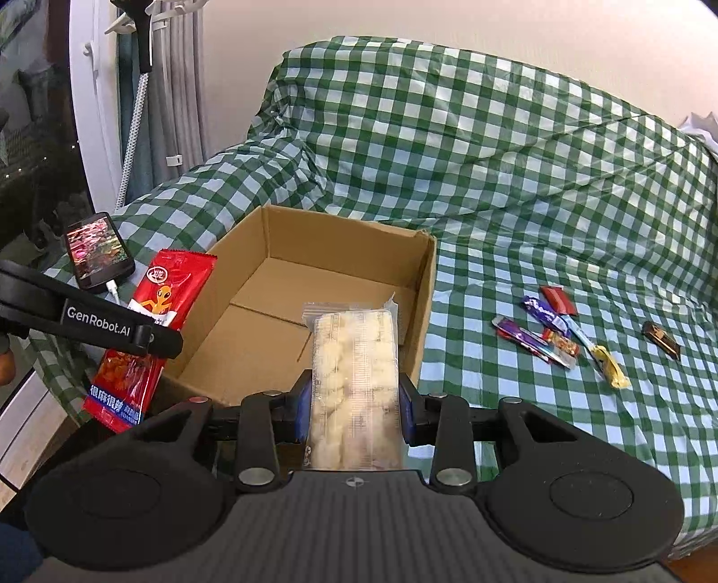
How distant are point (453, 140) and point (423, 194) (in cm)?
14.0

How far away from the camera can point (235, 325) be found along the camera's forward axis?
1.453 feet

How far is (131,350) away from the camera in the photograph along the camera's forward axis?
0.132m

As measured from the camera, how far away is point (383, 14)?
626 mm

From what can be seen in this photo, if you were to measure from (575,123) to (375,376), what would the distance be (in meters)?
0.764

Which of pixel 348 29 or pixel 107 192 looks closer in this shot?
pixel 348 29

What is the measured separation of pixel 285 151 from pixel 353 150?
0.152 metres

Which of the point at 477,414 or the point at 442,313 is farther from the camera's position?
the point at 442,313

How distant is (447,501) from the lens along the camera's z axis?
0.162 ft

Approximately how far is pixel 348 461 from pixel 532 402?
0.394m

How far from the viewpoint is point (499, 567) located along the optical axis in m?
0.033

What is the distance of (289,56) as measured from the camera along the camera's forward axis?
2.099 ft

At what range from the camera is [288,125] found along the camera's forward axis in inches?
27.61

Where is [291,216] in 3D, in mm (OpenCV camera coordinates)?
(-101, -131, 509)

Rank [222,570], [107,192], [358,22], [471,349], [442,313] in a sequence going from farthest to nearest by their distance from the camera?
[107,192], [358,22], [442,313], [471,349], [222,570]

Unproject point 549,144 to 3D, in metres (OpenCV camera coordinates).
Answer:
(0.423, -0.341, 0.587)

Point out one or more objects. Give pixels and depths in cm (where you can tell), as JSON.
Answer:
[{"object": "red snack packet", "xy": [153, 314]}, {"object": "open cardboard box", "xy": [424, 287]}, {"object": "phone", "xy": [97, 251], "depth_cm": 31.8}, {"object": "dark small bar", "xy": [662, 341]}]

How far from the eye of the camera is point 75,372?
30.8 cm
